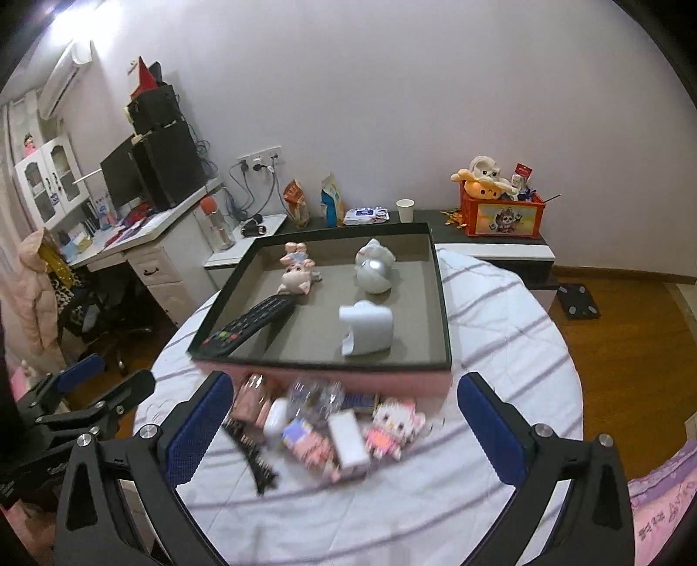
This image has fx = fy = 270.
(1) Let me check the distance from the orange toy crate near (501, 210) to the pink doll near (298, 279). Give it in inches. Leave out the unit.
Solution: 33.7
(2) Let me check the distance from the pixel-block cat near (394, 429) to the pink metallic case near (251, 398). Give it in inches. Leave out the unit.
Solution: 5.4
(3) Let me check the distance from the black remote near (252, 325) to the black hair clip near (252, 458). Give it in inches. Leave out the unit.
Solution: 5.7
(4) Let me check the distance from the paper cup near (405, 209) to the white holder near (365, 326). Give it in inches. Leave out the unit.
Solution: 35.4
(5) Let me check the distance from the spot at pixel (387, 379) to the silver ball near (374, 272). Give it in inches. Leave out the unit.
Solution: 5.7
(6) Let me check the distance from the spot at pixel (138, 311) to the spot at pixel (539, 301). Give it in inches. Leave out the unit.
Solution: 93.1
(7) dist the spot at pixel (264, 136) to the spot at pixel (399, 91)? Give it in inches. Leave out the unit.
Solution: 24.7
